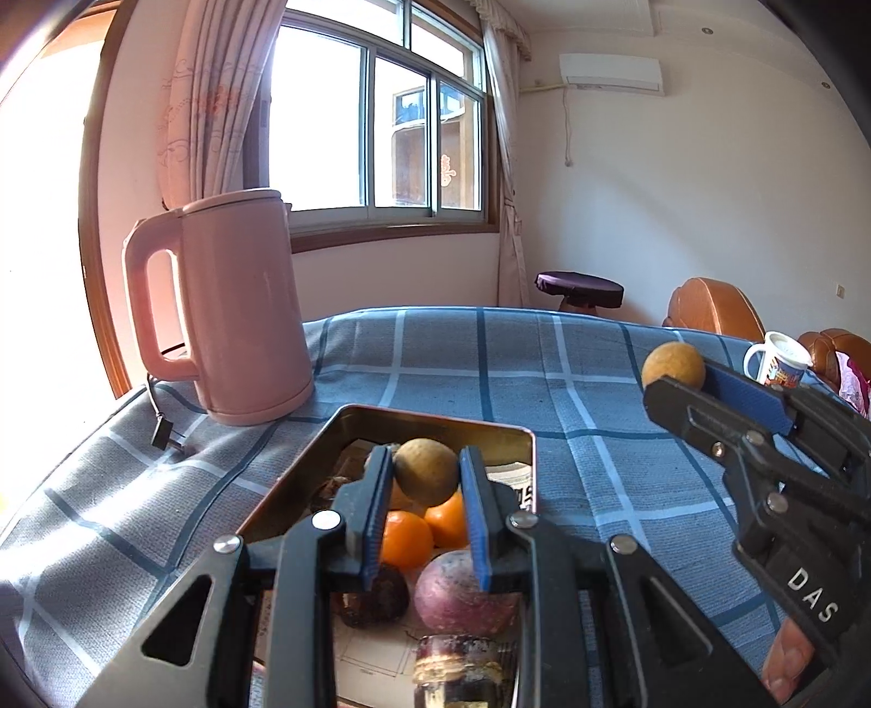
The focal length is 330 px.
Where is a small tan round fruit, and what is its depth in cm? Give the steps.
Pixel: (424, 465)
Opposite edges: (426, 438), (426, 506)
Span in pixels = 506 − 438 = 68 px
Actual span ≈ 2.5 cm
Distance from the camera = focal length × actual span ÷ span in pixels = 330 × 2.5 ÷ 68 = 12.1 cm
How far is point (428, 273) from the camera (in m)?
1.718
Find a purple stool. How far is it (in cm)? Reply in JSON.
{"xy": [585, 293], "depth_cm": 185.0}
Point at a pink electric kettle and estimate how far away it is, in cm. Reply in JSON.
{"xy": [246, 362], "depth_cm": 29.0}
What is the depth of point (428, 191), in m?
1.683
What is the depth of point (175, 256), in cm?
23.1
